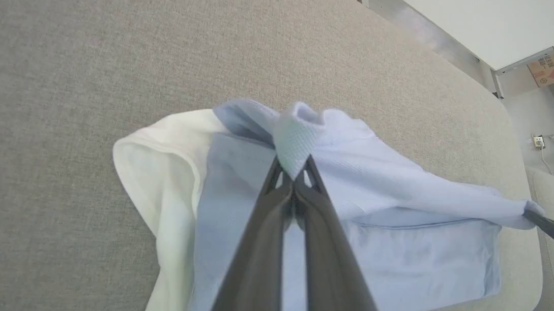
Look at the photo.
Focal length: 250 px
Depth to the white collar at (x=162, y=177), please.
7.0 in

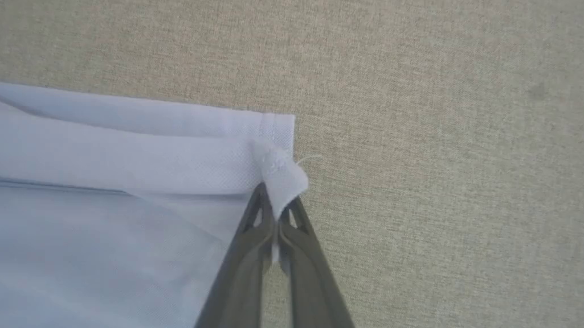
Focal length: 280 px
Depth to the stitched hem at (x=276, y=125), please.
6.1 in

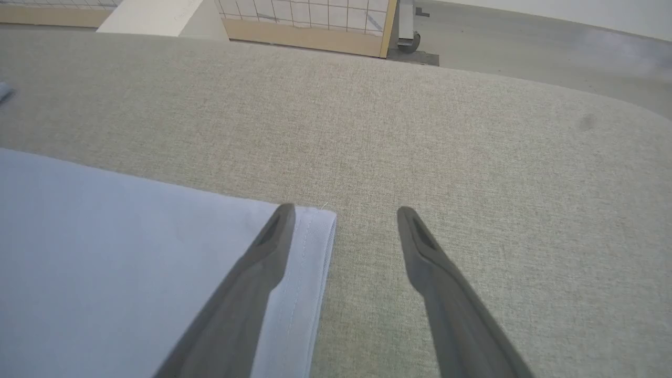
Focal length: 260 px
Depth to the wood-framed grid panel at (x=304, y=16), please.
26.3 in

